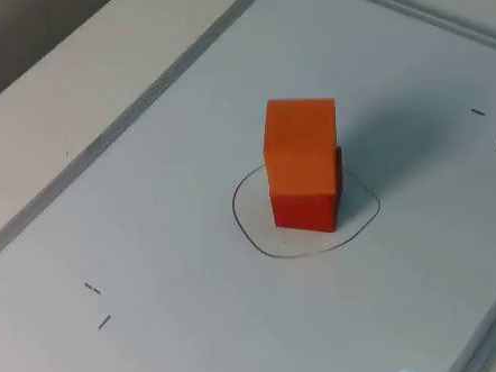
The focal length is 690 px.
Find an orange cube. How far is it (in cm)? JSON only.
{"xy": [303, 159], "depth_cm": 48.4}
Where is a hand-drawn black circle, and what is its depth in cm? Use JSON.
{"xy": [348, 172], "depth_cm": 59.0}
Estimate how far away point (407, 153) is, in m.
0.594
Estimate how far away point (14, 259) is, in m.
0.578
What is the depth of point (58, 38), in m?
0.792
